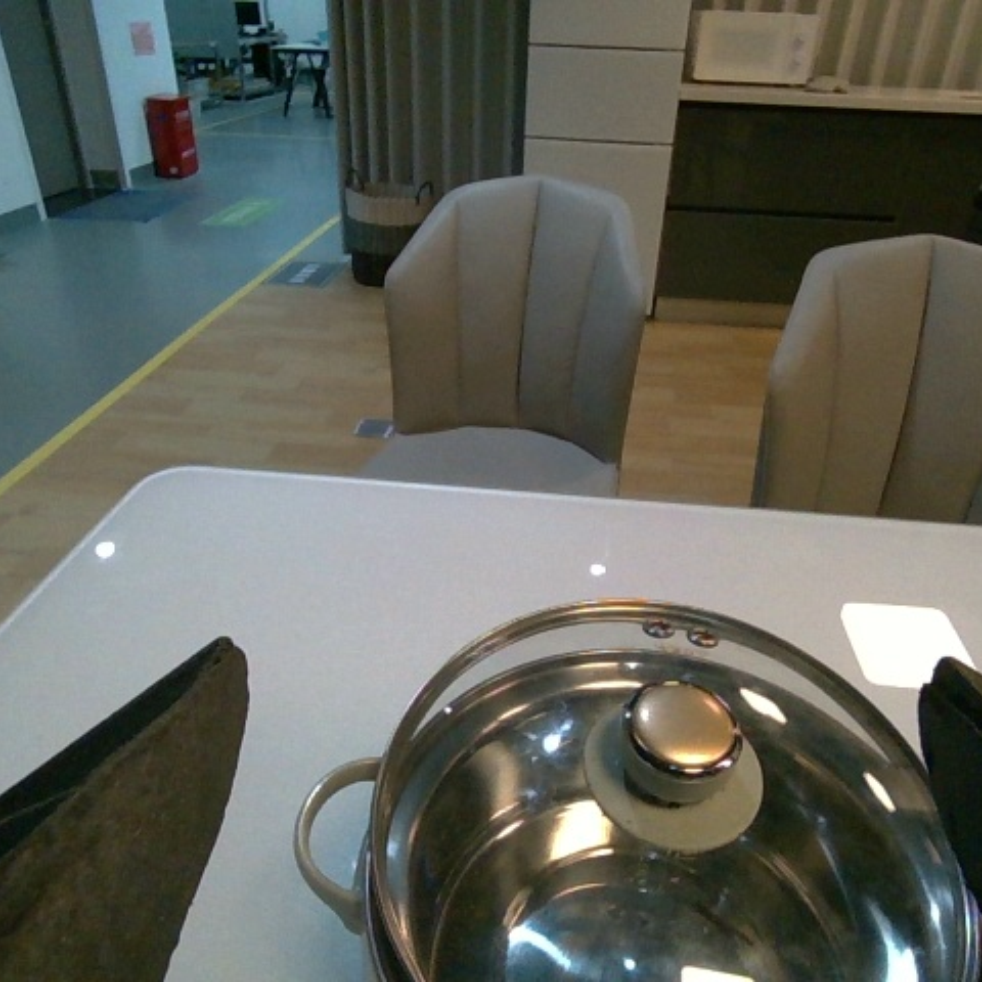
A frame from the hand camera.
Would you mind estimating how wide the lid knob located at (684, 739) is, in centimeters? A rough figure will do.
4 cm
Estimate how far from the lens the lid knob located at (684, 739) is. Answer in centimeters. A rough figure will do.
30 cm
